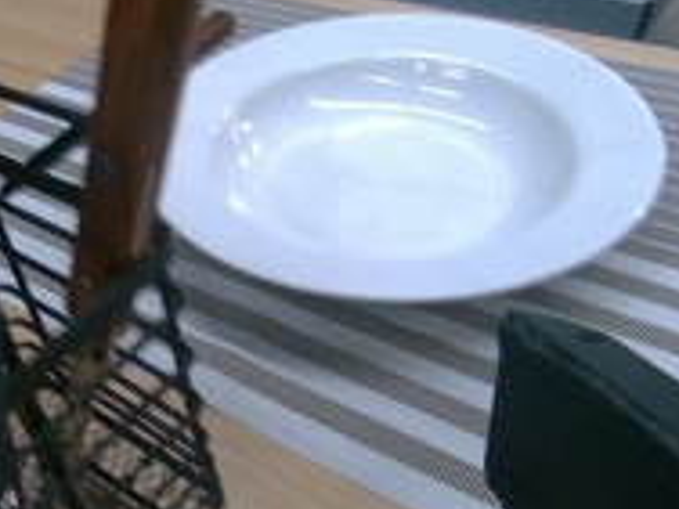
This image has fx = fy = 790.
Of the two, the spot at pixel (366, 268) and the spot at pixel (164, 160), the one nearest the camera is the spot at pixel (164, 160).
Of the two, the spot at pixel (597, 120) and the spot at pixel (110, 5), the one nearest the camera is the spot at pixel (110, 5).
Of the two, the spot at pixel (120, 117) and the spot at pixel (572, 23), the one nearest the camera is the spot at pixel (120, 117).
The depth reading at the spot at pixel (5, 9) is 55.4 cm.
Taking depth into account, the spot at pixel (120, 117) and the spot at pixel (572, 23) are 194.5 cm apart.
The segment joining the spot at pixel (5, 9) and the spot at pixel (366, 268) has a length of 40.8 cm.
